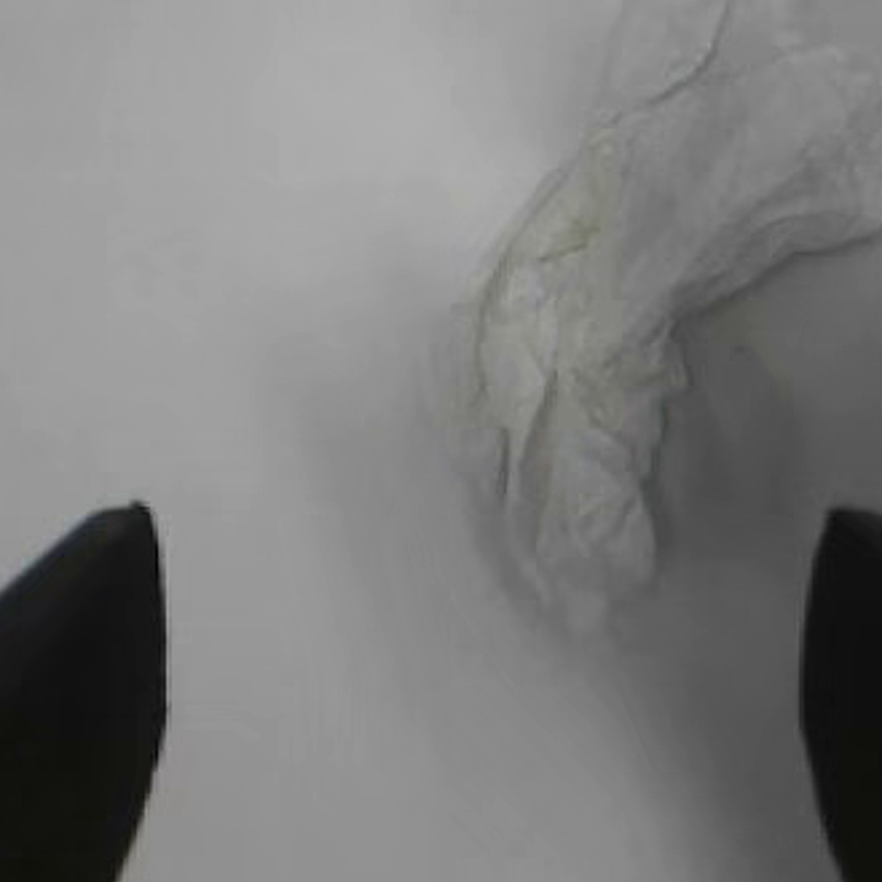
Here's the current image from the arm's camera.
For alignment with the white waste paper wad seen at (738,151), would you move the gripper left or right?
Right

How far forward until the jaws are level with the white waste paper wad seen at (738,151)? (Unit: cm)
12.6 cm

